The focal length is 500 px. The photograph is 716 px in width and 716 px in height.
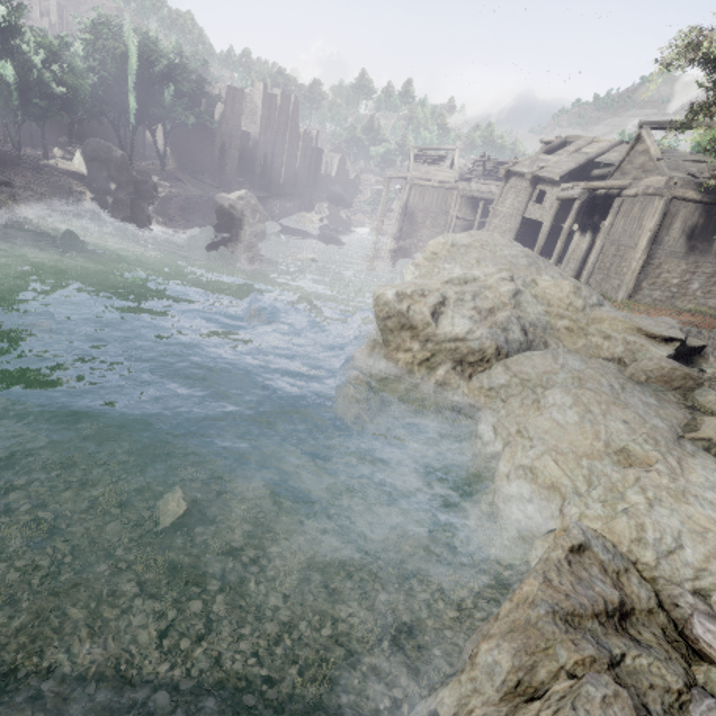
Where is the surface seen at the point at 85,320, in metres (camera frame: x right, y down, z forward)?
(-8.66, -1.17, 15.42)

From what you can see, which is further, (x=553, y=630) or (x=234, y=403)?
(x=234, y=403)

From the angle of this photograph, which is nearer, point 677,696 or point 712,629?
point 677,696

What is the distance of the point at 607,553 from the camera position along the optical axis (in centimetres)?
612

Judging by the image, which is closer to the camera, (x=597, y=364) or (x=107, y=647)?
(x=107, y=647)

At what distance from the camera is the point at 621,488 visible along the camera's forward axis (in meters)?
7.63

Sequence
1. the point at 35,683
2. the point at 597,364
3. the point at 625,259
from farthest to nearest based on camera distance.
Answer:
1. the point at 625,259
2. the point at 597,364
3. the point at 35,683

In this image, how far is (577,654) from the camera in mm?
4626

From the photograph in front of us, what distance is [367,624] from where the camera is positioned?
20.9ft

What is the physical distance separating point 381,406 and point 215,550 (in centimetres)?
591

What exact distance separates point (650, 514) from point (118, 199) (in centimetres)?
3815

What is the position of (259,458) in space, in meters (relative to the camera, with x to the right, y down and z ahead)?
(-2.06, 2.09, 10.12)

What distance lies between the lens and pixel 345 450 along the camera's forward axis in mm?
12084

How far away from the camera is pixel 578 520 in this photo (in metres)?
6.99

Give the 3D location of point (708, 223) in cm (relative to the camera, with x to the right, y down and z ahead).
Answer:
(1571, -597, 2428)

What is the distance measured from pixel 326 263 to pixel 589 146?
21292mm

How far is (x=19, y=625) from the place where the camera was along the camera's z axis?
211 inches

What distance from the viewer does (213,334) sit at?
16.9m

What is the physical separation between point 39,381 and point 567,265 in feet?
104

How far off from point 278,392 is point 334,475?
3.58 m

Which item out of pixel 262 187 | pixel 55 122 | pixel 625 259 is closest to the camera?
pixel 625 259

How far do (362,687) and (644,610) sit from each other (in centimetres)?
337

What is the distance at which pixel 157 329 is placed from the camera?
633 inches
